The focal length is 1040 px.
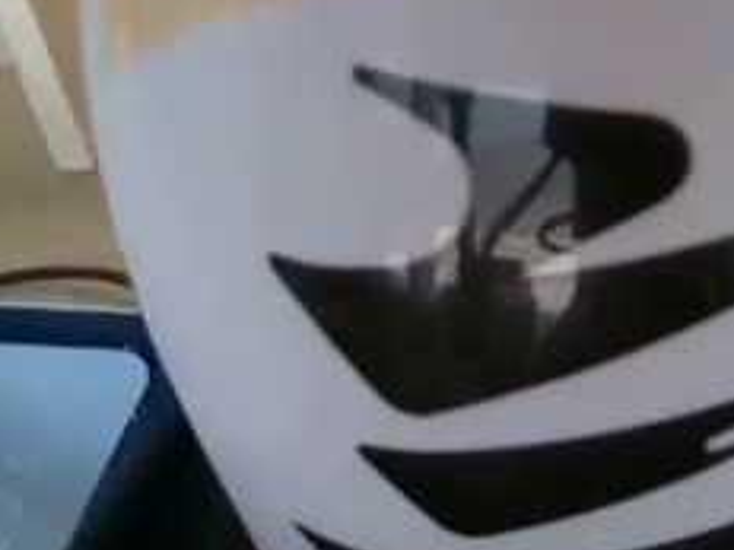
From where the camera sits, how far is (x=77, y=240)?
42.9cm

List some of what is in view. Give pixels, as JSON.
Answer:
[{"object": "held bottle", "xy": [649, 341]}]

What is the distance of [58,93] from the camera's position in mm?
456

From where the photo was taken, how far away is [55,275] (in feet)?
1.353

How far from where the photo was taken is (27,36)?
44.5cm

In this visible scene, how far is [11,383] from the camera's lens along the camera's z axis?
274 mm
